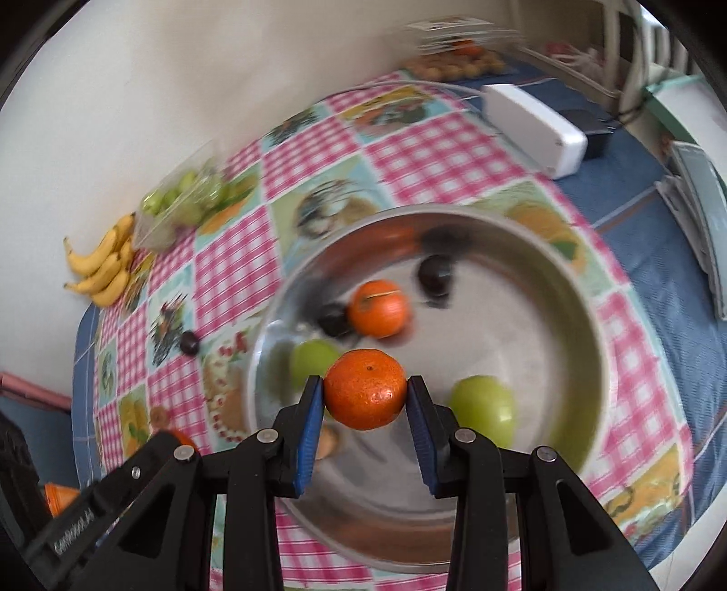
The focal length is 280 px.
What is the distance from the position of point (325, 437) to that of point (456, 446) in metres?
0.115

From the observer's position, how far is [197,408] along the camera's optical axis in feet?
0.751

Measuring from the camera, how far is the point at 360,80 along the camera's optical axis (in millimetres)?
326

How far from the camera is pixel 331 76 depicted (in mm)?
312

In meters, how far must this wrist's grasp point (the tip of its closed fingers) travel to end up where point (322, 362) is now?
0.044

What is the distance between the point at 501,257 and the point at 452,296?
42 mm

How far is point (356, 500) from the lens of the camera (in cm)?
15.4

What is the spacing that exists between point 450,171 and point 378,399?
20.6cm

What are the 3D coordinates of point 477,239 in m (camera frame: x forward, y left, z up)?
(0.167, -0.075, 0.048)

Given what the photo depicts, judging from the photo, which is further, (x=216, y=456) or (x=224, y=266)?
(x=224, y=266)

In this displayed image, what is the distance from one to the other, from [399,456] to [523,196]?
0.706 ft

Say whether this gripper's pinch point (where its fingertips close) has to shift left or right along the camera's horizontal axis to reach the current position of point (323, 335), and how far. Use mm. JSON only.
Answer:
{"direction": "left", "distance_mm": 30}

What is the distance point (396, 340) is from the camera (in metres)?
0.185

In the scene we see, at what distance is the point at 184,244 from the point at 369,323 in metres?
0.318

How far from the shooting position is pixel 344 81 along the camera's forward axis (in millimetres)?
324

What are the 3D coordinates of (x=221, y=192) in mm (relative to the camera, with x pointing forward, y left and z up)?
(312, 188, 160)

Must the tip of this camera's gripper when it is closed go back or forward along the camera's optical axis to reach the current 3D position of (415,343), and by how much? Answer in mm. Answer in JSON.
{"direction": "forward", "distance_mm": 50}

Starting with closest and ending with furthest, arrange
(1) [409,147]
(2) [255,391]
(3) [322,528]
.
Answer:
(3) [322,528] < (2) [255,391] < (1) [409,147]

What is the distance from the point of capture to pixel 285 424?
0.083 m

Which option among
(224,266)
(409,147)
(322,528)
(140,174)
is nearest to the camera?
(322,528)

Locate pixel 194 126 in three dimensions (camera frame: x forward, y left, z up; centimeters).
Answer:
(31.0, 26.7, 29.6)

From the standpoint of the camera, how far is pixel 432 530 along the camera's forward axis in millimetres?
127

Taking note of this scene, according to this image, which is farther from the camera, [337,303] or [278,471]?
[337,303]

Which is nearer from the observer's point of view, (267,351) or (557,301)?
(557,301)

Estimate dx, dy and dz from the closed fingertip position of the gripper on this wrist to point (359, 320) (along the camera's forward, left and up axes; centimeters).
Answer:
(4.1, 0.3, 3.2)

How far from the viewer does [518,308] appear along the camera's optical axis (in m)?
0.159

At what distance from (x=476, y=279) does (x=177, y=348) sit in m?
0.309
